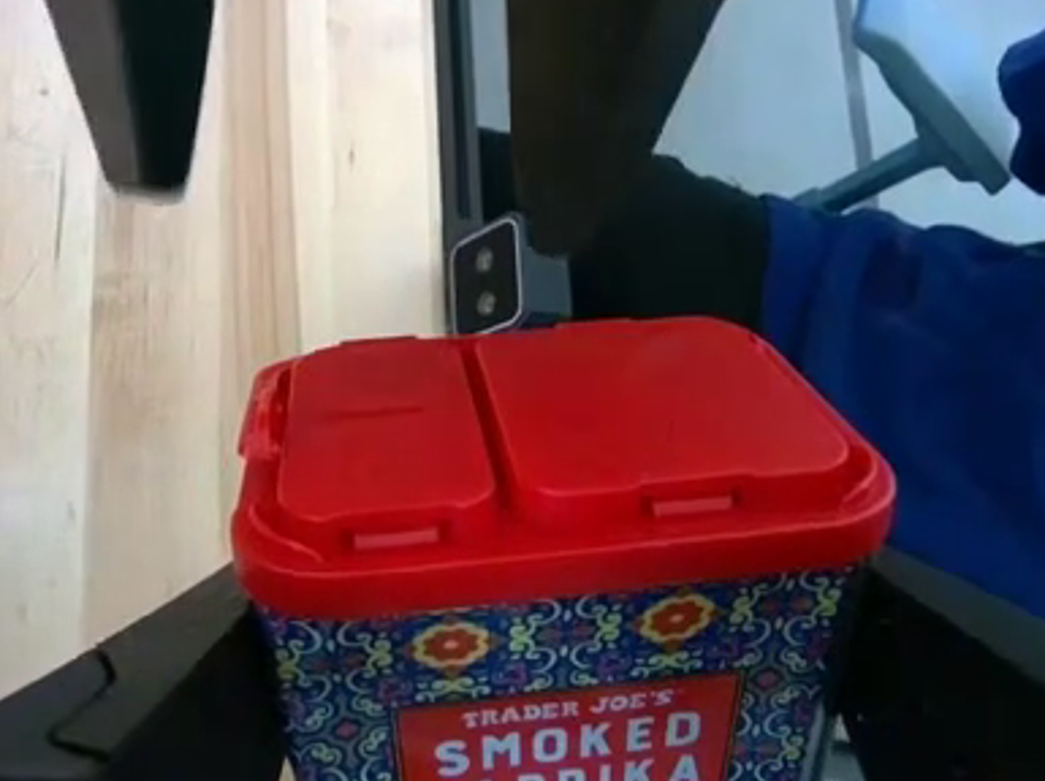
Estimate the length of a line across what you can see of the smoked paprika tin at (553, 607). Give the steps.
Real size ≈ 5.6 cm
Edge pixels: (256, 607), (837, 607)
Size in pixels = 837 - 256 = 581 px
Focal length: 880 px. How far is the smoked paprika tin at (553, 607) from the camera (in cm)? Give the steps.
Distance from the camera = focal length × real size / size in pixels = 880 × 5.6 / 581 = 8.5 cm
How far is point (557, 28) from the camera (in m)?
0.12
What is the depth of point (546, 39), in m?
0.12
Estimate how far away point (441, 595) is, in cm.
7.9
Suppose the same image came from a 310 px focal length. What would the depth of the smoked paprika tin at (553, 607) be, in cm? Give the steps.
Distance from the camera = focal length × real size / size in pixels = 310 × 5.6 / 581 = 3.0 cm
